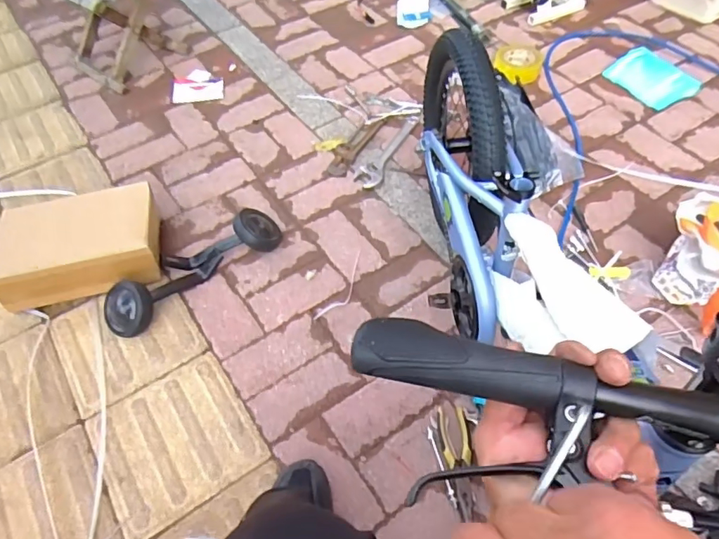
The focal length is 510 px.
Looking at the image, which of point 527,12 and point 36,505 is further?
point 527,12

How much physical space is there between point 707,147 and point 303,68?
1.14 meters

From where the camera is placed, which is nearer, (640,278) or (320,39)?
(640,278)

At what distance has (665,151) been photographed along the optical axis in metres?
1.31

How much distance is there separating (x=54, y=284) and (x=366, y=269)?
0.67 metres

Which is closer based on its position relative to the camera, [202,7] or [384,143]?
[384,143]

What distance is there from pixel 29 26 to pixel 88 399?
66.18 inches

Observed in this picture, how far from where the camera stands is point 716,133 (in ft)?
4.40

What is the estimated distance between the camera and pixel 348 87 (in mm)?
1509

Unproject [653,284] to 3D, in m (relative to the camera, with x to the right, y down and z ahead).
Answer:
(0.596, 0.031, 1.039)

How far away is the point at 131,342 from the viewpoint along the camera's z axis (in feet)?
3.34

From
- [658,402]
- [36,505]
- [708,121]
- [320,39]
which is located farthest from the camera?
[320,39]

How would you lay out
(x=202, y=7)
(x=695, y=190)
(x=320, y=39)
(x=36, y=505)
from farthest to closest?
(x=202, y=7) > (x=320, y=39) > (x=695, y=190) > (x=36, y=505)

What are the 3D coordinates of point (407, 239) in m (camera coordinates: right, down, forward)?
(0.107, -0.066, 1.153)

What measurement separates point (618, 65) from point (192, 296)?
1364 millimetres

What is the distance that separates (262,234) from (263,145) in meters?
0.36

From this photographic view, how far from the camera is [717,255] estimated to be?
0.91m

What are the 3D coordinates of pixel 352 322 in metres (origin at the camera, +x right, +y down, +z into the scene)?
(-0.014, 0.106, 1.028)

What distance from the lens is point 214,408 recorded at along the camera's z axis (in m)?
0.92

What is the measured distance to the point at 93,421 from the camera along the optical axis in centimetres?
92.1

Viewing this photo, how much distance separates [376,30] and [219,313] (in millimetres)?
1159

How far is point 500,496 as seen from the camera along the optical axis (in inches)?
11.32

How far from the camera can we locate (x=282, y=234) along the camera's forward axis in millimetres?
1168
